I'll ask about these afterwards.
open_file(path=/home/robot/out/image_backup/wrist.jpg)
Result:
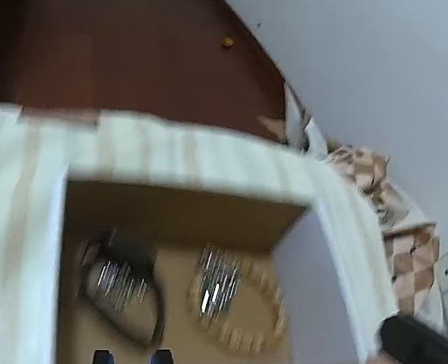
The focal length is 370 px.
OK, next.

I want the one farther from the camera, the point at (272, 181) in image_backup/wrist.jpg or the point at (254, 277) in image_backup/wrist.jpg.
point at (272, 181) in image_backup/wrist.jpg
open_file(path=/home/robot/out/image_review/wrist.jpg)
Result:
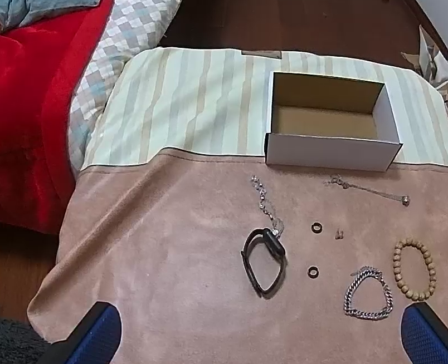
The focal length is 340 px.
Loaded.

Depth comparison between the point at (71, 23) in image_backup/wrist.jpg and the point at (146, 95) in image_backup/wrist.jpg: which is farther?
point at (71, 23) in image_backup/wrist.jpg
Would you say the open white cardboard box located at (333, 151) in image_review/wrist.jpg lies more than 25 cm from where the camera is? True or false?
true
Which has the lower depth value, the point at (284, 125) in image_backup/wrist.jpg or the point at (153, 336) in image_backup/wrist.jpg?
point at (153, 336) in image_backup/wrist.jpg
